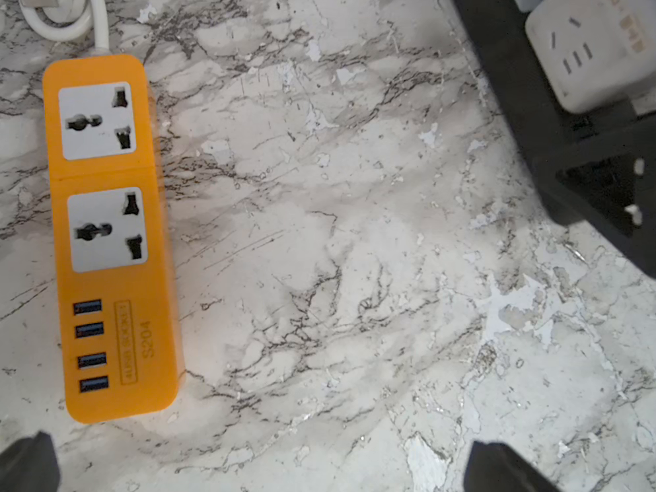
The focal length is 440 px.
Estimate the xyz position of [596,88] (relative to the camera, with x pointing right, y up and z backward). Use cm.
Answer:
(12.0, 6.9, -22.1)

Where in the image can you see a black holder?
[635, 191]

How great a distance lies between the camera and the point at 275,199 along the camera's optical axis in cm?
24.6

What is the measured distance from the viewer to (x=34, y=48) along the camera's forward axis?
0.224m

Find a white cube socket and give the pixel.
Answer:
(615, 34)

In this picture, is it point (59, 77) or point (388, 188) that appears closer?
point (59, 77)

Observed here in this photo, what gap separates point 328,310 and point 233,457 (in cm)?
8.4

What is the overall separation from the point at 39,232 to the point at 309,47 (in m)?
0.182

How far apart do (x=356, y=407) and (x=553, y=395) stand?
0.108 meters

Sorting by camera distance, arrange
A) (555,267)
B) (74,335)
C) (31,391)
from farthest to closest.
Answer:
1. (555,267)
2. (31,391)
3. (74,335)

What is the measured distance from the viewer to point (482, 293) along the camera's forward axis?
0.267 m

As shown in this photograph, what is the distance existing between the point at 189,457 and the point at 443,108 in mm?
229

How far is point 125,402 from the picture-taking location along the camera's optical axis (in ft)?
0.605

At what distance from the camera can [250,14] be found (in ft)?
0.841

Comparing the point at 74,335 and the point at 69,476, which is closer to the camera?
the point at 74,335

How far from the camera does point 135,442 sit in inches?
8.49

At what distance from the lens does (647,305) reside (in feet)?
0.944

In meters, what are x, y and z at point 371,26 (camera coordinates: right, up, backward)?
(0.025, 0.127, -0.273)

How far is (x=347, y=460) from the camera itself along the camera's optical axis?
0.784ft
